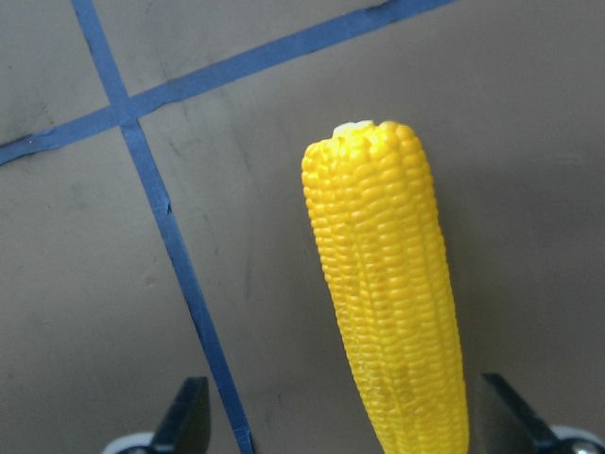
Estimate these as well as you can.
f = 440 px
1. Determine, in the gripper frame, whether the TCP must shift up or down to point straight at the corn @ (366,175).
Up.
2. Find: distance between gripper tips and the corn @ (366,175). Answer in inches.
3.1 in.
